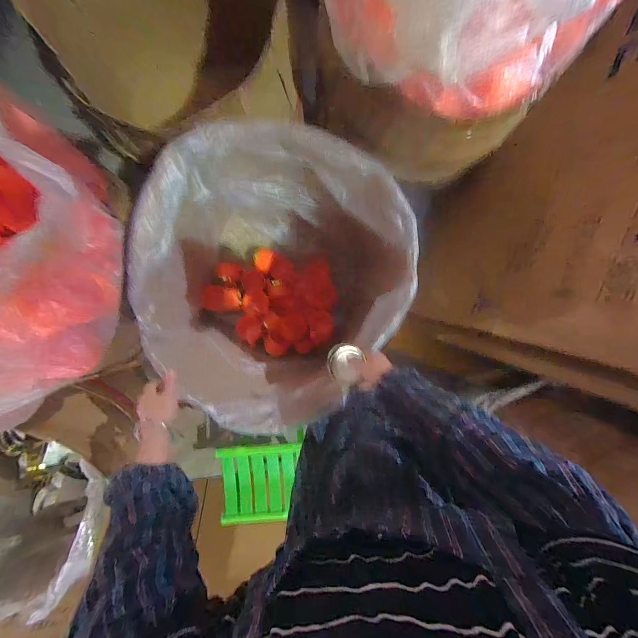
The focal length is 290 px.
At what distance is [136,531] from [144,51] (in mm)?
1424

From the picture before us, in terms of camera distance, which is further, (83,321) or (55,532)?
(55,532)

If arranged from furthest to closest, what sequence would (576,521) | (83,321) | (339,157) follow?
(339,157) → (83,321) → (576,521)

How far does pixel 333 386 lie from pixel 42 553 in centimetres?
105.4

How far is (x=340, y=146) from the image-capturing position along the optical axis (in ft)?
2.003

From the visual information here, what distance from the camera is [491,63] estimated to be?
1.958 feet

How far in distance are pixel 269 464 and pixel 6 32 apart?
1.509 meters

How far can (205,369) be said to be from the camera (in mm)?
754

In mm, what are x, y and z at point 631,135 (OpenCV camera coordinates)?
(830, -486, 770)

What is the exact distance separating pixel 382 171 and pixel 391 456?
0.574 metres

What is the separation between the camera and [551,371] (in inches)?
34.57

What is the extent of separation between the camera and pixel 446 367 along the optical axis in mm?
1389

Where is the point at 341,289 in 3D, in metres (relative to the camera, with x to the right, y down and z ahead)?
(0.085, -0.113, 1.108)

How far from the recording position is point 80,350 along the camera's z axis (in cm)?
52.6

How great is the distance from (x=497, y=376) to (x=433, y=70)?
1.111 m

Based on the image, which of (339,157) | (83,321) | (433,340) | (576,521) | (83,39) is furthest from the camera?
(433,340)

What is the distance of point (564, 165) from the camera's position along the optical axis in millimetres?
895

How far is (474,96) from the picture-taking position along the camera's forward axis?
2.047 feet

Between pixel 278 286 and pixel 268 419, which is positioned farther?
pixel 278 286

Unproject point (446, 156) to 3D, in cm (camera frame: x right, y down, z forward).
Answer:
(35.4, -45.0, 80.6)

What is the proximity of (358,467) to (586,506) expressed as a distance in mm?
347

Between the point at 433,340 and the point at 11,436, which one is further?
the point at 433,340

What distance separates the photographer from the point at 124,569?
0.292 m
